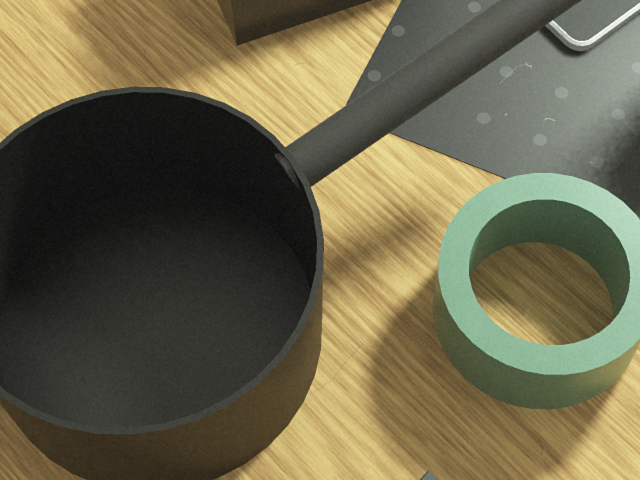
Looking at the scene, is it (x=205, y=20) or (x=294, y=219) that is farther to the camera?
(x=205, y=20)

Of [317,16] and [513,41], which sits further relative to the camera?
[317,16]

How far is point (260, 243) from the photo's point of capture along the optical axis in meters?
0.725

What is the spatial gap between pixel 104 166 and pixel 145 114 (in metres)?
0.048

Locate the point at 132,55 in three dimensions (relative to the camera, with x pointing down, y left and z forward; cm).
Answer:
(-10.2, 10.4, 78.1)

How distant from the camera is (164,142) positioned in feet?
2.291

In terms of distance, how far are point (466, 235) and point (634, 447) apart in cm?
13.0

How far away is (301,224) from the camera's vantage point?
2.215 ft

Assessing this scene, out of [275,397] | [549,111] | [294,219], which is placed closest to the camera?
[275,397]

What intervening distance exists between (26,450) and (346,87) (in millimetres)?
257

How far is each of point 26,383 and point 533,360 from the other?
24.7 cm

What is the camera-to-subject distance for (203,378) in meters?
0.693

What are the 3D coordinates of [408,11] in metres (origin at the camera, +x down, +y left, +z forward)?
(-0.128, -0.049, 0.789)

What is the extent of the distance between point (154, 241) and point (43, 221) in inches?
2.24

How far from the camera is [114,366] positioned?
0.697 meters

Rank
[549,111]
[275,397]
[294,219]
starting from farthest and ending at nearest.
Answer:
[549,111] → [294,219] → [275,397]

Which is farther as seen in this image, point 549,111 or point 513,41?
point 549,111

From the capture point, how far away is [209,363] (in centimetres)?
69.6

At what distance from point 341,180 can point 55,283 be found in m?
0.158

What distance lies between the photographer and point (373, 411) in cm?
68.8

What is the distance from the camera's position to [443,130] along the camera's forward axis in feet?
2.478

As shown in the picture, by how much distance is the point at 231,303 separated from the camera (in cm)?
71.0

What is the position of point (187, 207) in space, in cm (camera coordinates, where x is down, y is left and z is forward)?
(-1.7, 6.9, 73.5)
